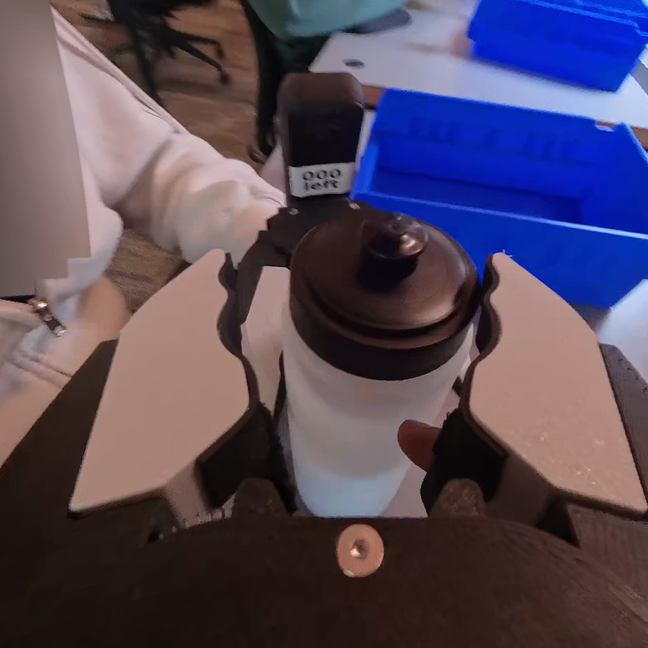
**How far is it from the spot at pixel 487,196 over to the spot at pixel 356,405 in mm? Leave out the unit.**
439

**which is deeper the spot at pixel 487,196 or the spot at pixel 356,405**
spot at pixel 487,196

**Tell me if the spot at pixel 303,459 is nearer to the camera than 330 mm.**
Yep

**the depth at the spot at pixel 615,205 in mm? Leave out the unit.**
398

**The spot at pixel 215,269 — depth in mm? Leave out the unit.**
114

**i need the depth for the spot at pixel 425,460
I need it in mm. Leave out the unit.**
155

**Please tell me the depth of the spot at pixel 521,364 as seen from the camera. I need it in mm. Leave out the unit.**
81

